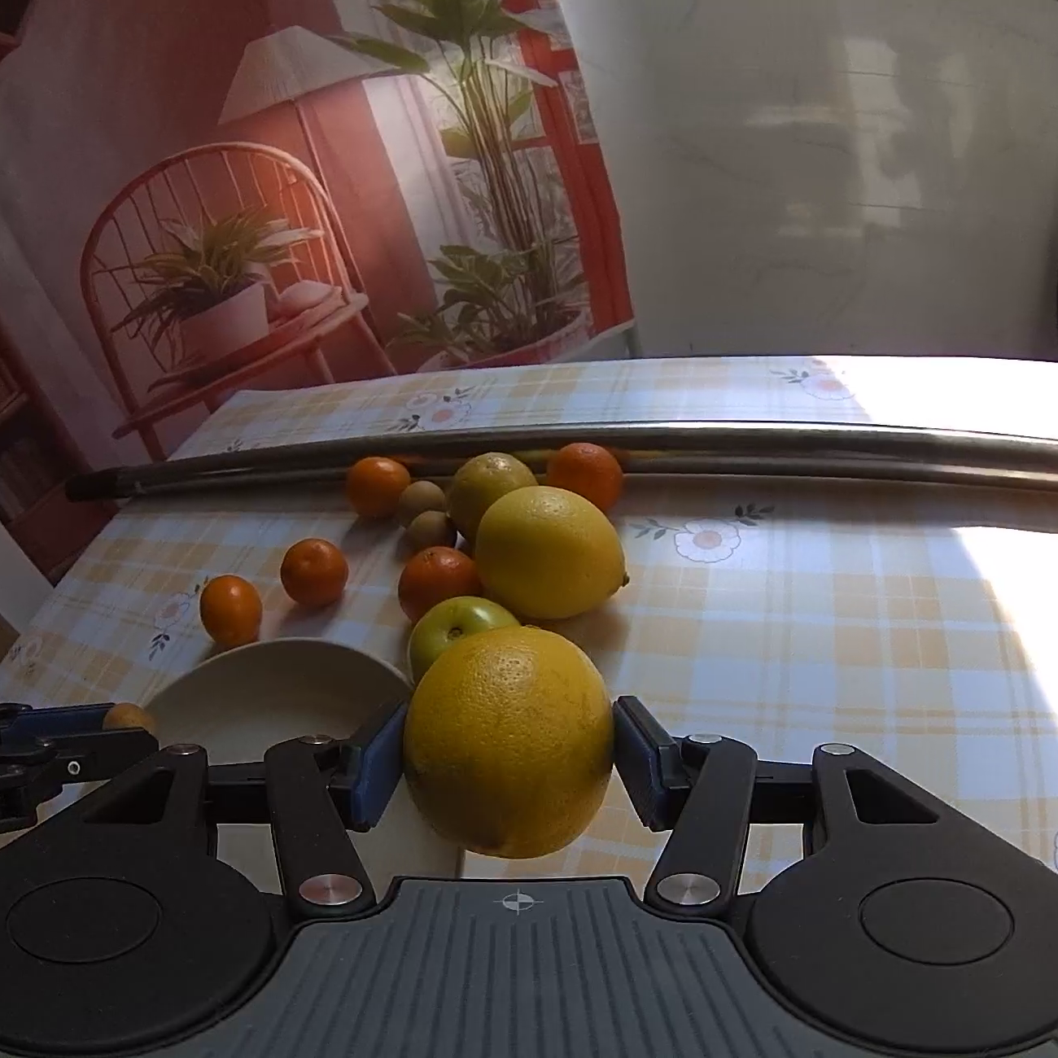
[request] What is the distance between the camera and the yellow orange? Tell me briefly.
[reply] Estimated at 113 mm.
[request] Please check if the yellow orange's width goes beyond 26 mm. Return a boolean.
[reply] True
